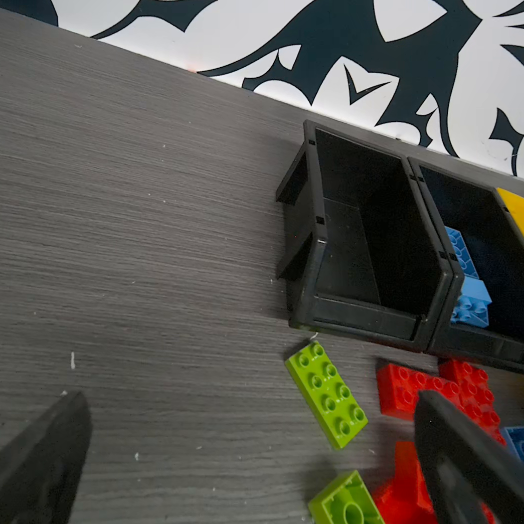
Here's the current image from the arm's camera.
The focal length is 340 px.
In this photo, would you say the lime green lego seen at x=344, y=510 is down or up from the studs-up green brick seen at x=337, y=412? Answer in JSON.

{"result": "down"}

Is the width of the studs-up green brick seen at x=337, y=412 small enough for fingers that open to 7 cm? Answer in JSON.

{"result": true}

Tell me: right or left, which way does the lime green lego seen at x=344, y=510 have to move to be centred across the width of the photo? Answer in JSON.

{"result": "left"}

